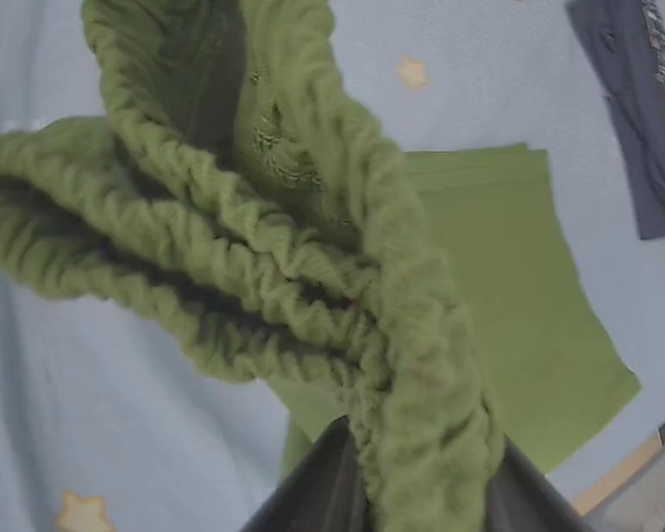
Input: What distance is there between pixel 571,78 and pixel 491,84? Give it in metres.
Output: approximately 0.144 metres
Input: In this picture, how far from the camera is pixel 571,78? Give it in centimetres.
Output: approximately 46.7 centimetres
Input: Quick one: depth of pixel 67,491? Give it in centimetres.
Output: approximately 25.1 centimetres
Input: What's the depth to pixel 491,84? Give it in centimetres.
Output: approximately 41.8 centimetres
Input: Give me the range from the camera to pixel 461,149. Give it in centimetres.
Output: approximately 38.7 centimetres
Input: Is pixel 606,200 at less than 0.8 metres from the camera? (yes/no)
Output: yes
